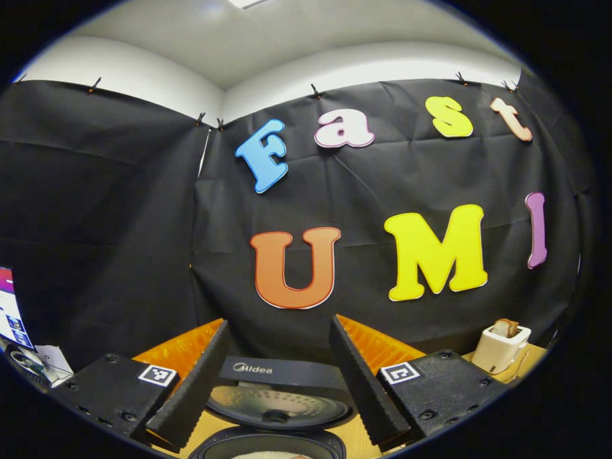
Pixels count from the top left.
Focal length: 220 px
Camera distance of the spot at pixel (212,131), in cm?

about 93.6 centimetres

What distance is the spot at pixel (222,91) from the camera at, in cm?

about 131.0 centimetres

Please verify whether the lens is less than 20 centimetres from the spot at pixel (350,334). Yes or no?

yes

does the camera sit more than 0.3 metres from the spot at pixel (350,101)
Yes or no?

yes

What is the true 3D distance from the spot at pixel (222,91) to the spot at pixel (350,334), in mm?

about 1954 millimetres

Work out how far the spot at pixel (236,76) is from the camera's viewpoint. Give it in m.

about 1.230 metres

